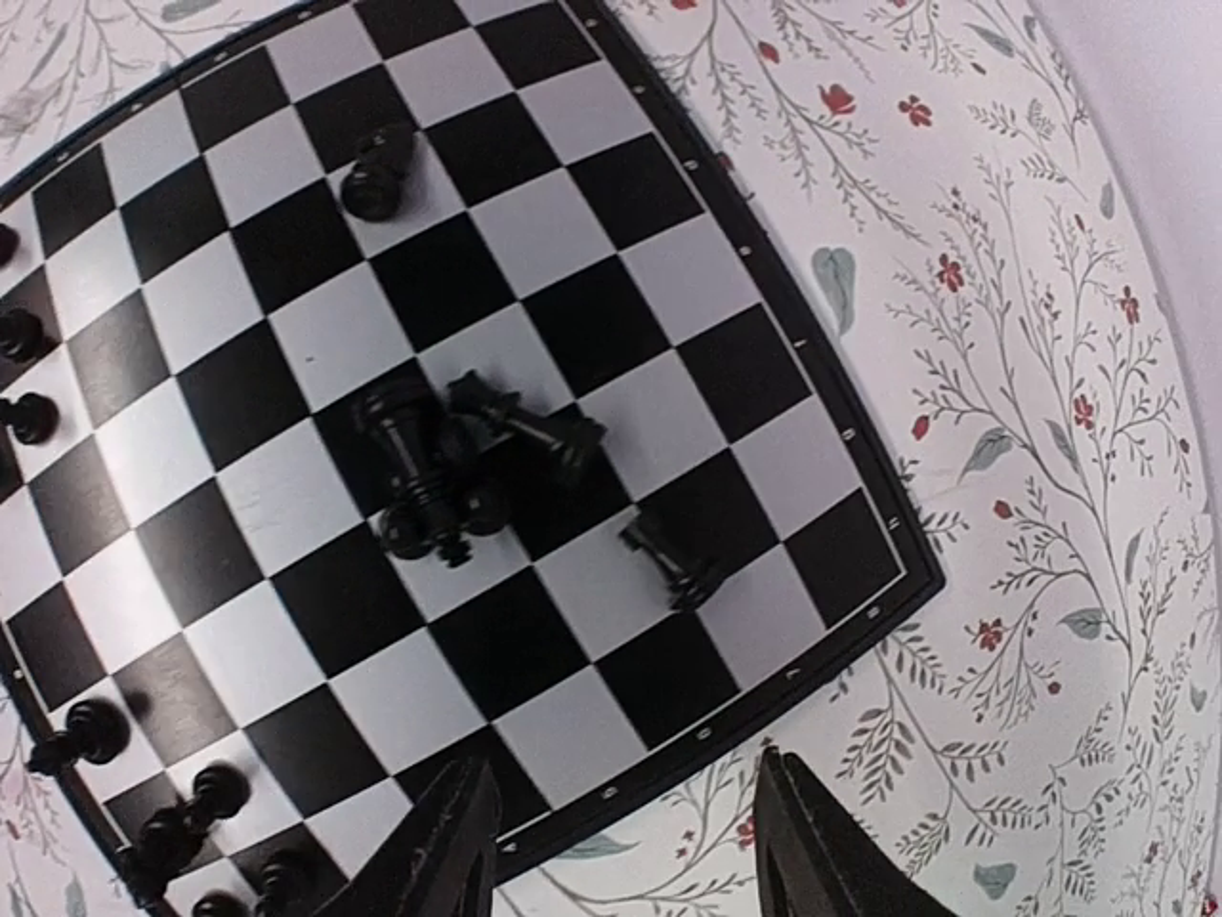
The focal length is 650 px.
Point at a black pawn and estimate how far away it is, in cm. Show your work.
Position in the image: (575, 440)
Edge pixels: (464, 374), (590, 460)
Apparent size = √((590 − 464)² + (460 − 374)²) = 153 px
True size ≈ 3.8 cm
Distance from the camera = focal length × true size / apparent size = 650 × 3.8 / 153 = 16.1 cm
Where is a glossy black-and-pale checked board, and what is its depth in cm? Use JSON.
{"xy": [197, 577], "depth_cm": 15.0}
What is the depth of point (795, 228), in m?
0.209
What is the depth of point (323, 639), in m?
0.156
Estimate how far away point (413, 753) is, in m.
0.157
